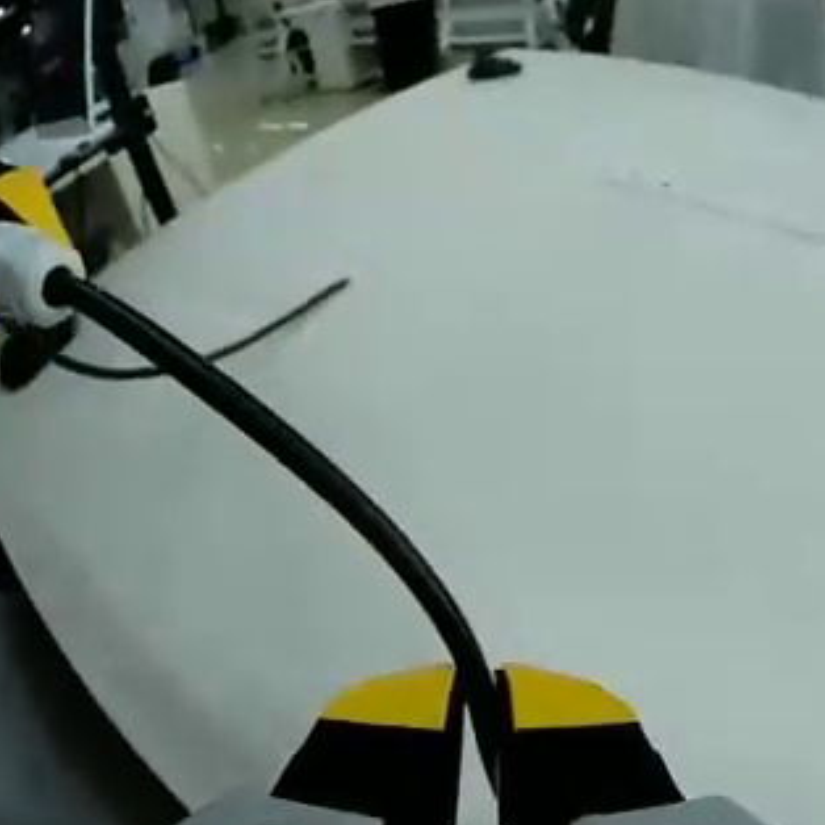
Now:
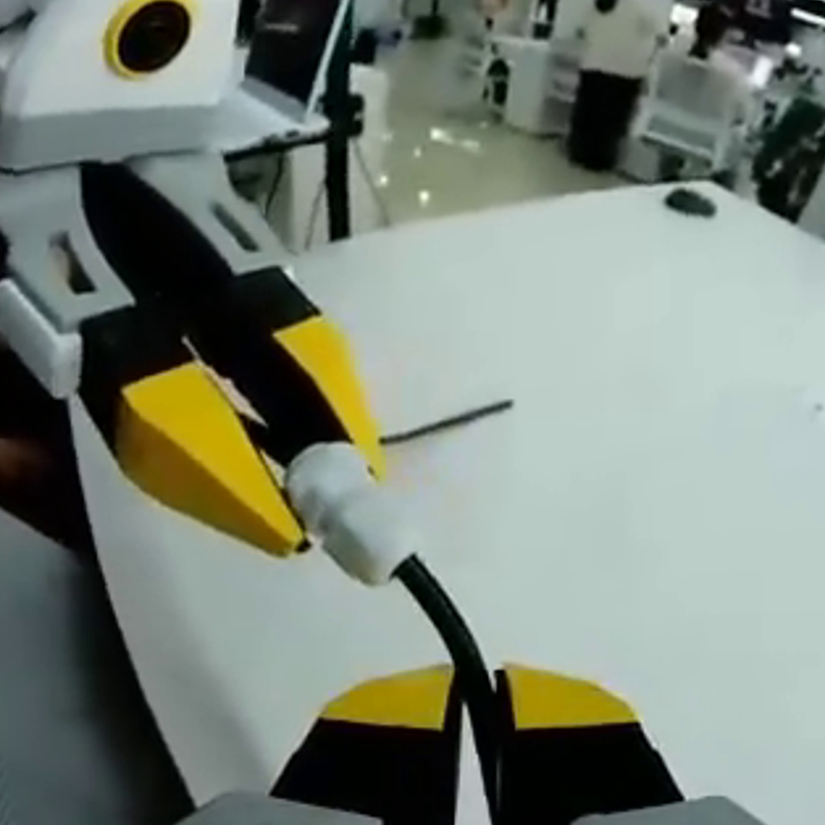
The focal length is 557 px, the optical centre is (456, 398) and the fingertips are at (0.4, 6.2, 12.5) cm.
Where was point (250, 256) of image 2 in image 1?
out of view
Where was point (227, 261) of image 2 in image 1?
out of view
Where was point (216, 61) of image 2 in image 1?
out of view
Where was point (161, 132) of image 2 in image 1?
out of view
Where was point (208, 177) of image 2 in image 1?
out of view
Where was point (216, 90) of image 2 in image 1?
out of view
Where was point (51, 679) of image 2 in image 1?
[9, 712]
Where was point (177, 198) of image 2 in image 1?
out of view
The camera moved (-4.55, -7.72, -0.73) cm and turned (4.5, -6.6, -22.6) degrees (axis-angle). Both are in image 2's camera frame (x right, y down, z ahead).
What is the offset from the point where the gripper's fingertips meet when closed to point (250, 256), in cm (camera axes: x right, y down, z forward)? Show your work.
Match in image 1: out of view, so can't triangulate
Depth ≈ 14.7 cm
Right of the camera ≈ -5.9 cm
Down from the camera ≈ -4.0 cm
Offset = (right, down, depth) − fingertips = (-5.9, -4.0, 14.7) − (0.4, 6.2, 12.5) = (-6.3, -10.2, 2.2) cm
Is that point where the fingertips would close? no
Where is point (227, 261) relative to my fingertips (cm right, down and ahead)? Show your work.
Match in image 1: out of view, so can't triangulate
Depth ≈ 14.0 cm
Right of the camera ≈ -6.3 cm
Down from the camera ≈ -3.8 cm
Offset = (right, down, depth) − fingertips = (-6.3, -3.8, 14.0) − (0.4, 6.2, 12.5) = (-6.7, -10.0, 1.5) cm
Is that point where the fingertips would close? no
